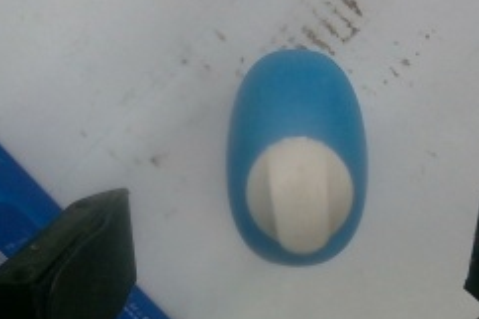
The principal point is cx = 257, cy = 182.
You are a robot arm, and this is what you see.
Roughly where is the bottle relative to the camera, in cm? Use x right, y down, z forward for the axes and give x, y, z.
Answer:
(1.2, -0.7, 12.7)
